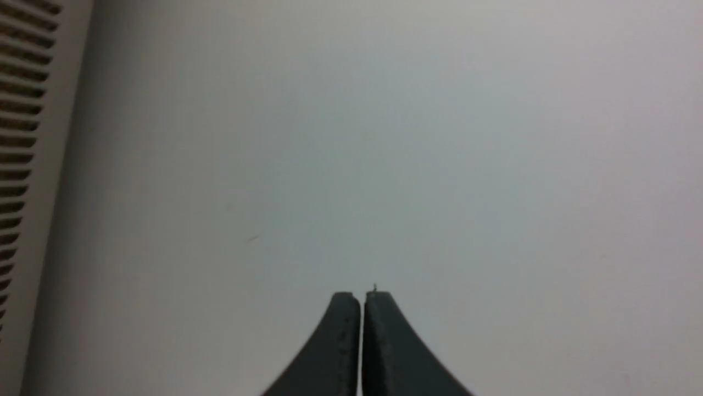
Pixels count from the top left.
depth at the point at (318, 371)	80 millimetres
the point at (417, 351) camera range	88 millimetres
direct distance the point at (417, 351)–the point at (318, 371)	19 millimetres
